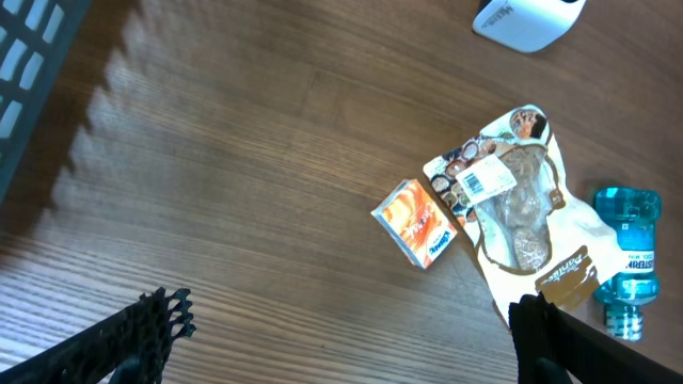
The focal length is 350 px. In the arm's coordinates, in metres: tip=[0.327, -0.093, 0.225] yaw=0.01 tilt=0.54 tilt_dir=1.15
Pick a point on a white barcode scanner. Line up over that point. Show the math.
White barcode scanner: pixel (525, 25)
Going straight down, the gripper lands at: (278, 236)
Offset right in the image ≈ 0.241 m
Offset up in the image ≈ 0.214 m
Image right, in the arm's axes = (cos(yaw), sin(yaw)) = (cos(0.01), sin(0.01)) = (1.000, 0.010)
Image up, in the arm's axes = (-sin(yaw), cos(yaw)) = (-0.010, 1.000)
Move = offset right * image right + offset up * image up = 0.241 * (1.000, 0.010) + 0.214 * (-0.010, 1.000) = (0.239, 0.216) m
Target = tip + move = (0.327, -0.093) + (0.239, 0.216) = (0.566, 0.123) m
Distance to move = sqrt(0.239^2 + 0.216^2) = 0.322 m
Lined up before moving (within 0.02 m)? 0.322 >= 0.02, so no
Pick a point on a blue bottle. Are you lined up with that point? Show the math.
Blue bottle: pixel (626, 206)
Going straight down, the gripper lands at: (278, 236)
Offset right in the image ≈ 0.384 m
Offset up in the image ≈ 0.029 m
Image right, in the arm's axes = (cos(yaw), sin(yaw)) = (cos(0.01), sin(0.01)) = (1.000, 0.010)
Image up, in the arm's axes = (-sin(yaw), cos(yaw)) = (-0.010, 1.000)
Move = offset right * image right + offset up * image up = 0.384 * (1.000, 0.010) + 0.029 * (-0.010, 1.000) = (0.384, 0.033) m
Target = tip + move = (0.327, -0.093) + (0.384, 0.033) = (0.711, -0.060) m
Distance to move = sqrt(0.384^2 + 0.033^2) = 0.385 m
Lined up (within 0.02 m)? 0.385 >= 0.02, so no
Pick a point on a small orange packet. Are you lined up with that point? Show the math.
Small orange packet: pixel (421, 228)
Going straight down, the gripper lands at: (278, 236)
Offset right in the image ≈ 0.131 m
Offset up in the image ≈ 0.008 m
Image right, in the arm's axes = (cos(yaw), sin(yaw)) = (cos(0.01), sin(0.01)) = (1.000, 0.010)
Image up, in the arm's axes = (-sin(yaw), cos(yaw)) = (-0.010, 1.000)
Move = offset right * image right + offset up * image up = 0.131 * (1.000, 0.010) + 0.008 * (-0.010, 1.000) = (0.131, 0.009) m
Target = tip + move = (0.327, -0.093) + (0.131, 0.009) = (0.458, -0.084) m
Distance to move = sqrt(0.131^2 + 0.009^2) = 0.131 m
Lined up (within 0.02 m)? 0.131 >= 0.02, so no
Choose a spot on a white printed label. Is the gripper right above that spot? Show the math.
White printed label: pixel (487, 179)
Going straight down, the gripper lands at: (278, 236)
Offset right in the image ≈ 0.207 m
Offset up in the image ≈ 0.056 m
Image right, in the arm's axes = (cos(yaw), sin(yaw)) = (cos(0.01), sin(0.01)) = (1.000, 0.010)
Image up, in the arm's axes = (-sin(yaw), cos(yaw)) = (-0.010, 1.000)
Move = offset right * image right + offset up * image up = 0.207 * (1.000, 0.010) + 0.056 * (-0.010, 1.000) = (0.206, 0.058) m
Target = tip + move = (0.327, -0.093) + (0.206, 0.058) = (0.533, -0.035) m
Distance to move = sqrt(0.206^2 + 0.058^2) = 0.214 m
Lined up (within 0.02 m)? 0.214 >= 0.02, so no
